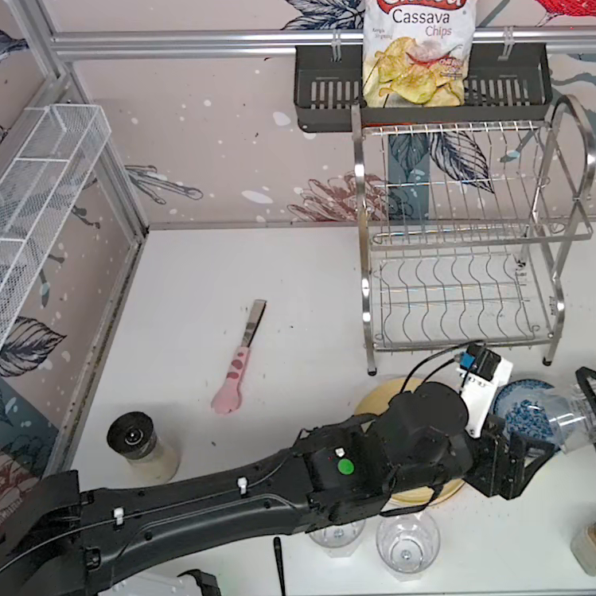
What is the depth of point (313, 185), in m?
1.216
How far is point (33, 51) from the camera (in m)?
0.932
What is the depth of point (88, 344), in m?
1.101
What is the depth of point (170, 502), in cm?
45.6
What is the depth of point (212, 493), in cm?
46.8
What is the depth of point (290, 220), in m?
1.267
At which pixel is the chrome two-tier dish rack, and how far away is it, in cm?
(469, 250), 111.9 cm
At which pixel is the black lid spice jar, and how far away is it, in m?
(132, 434), 0.812 m
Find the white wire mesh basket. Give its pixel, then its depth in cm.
(5, 227), 80.3 cm
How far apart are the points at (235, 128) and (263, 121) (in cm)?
5.5
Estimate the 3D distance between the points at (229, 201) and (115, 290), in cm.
29.4
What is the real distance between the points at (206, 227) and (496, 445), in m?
0.885
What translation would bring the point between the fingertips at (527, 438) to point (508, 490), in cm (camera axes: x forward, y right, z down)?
-8.3, -4.1, 3.0
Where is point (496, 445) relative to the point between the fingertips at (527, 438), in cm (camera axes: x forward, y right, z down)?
-9.5, -5.5, -2.1
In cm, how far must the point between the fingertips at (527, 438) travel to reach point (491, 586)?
25.6
